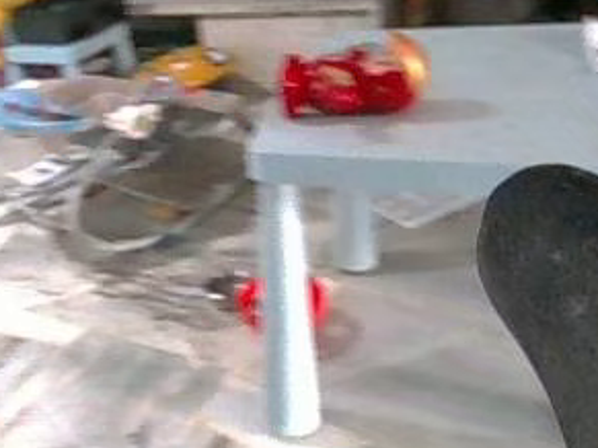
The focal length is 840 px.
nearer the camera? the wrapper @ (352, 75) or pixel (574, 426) Pixel (574, 426)
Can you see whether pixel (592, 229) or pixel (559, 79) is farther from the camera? Pixel (559, 79)
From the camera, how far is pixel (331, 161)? Roughly 1006 mm
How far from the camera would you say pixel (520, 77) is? Roughly 1148 mm
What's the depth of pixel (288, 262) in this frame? Roughly 1104 mm
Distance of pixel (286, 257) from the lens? Roughly 1100 mm
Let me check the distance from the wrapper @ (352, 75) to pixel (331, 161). Roughly 127 mm
